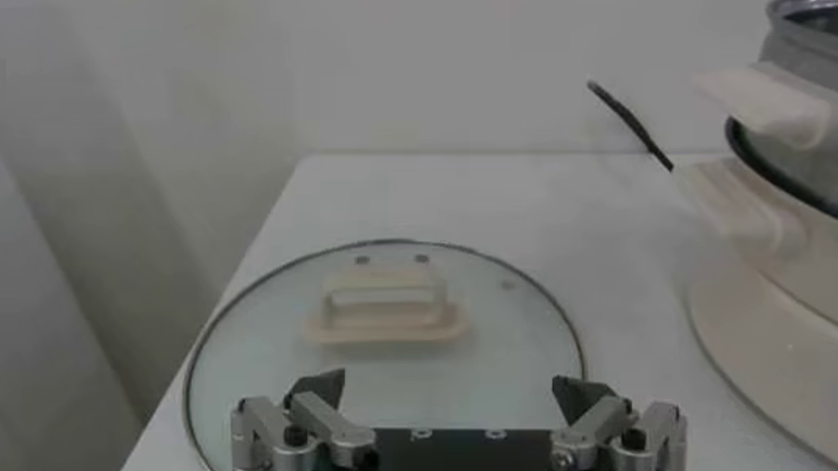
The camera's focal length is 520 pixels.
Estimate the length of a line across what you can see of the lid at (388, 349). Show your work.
Real span ≈ 28.4 cm
Edges: (185, 392), (562, 313)
Span in pixels = √((562 − 185)² + (392 − 313)²) = 385 px
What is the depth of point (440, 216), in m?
0.539
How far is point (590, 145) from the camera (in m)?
0.655
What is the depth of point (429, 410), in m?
0.336
